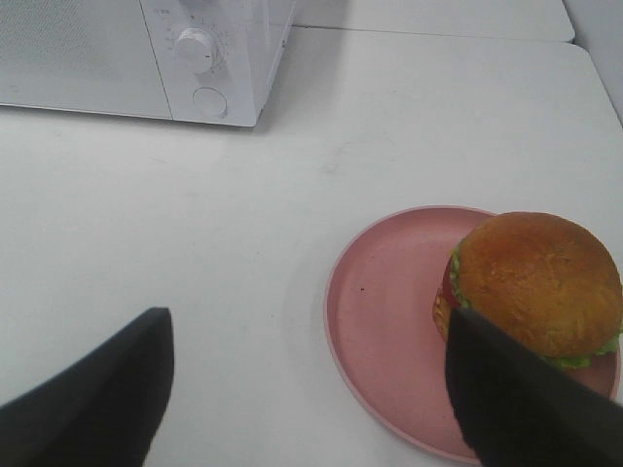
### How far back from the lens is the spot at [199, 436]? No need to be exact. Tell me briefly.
Looks like 327 mm.

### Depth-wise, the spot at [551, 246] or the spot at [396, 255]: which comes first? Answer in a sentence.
The spot at [551, 246] is the nearer one.

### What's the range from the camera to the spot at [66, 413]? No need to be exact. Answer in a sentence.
It's roughly 71 mm from the lens.

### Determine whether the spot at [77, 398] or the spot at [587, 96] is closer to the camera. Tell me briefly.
The spot at [77, 398], by the look of it.

